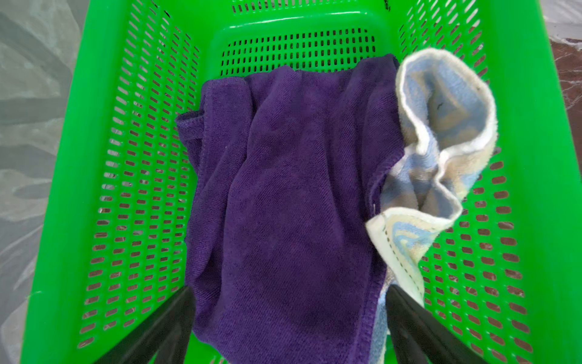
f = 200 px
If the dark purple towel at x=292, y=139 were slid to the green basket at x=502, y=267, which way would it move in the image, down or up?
down

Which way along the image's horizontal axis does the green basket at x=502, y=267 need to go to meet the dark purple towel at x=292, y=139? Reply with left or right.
left

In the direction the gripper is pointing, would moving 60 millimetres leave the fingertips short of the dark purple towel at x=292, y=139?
yes

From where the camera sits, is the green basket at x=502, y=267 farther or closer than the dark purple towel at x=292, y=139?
closer

